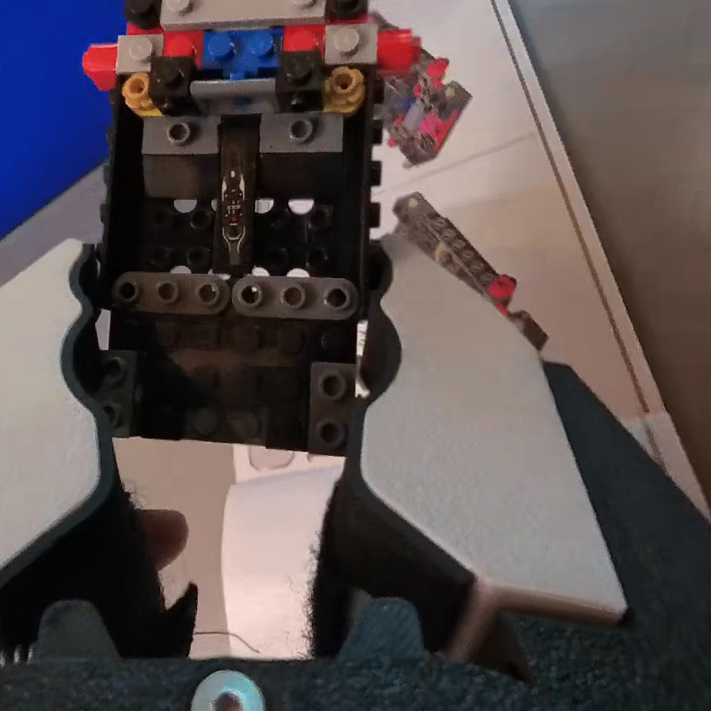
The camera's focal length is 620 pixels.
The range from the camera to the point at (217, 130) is 0.115 meters.
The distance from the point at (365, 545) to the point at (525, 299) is 0.136 meters.
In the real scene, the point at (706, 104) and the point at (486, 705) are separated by 0.194 meters, point to point.
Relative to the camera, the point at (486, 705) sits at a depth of 0.057 meters.
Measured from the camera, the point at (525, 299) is 0.198 meters away.
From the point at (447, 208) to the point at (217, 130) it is 0.114 meters.
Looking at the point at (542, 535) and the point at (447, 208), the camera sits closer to the point at (542, 535).
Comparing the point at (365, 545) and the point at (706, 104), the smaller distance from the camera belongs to the point at (365, 545).
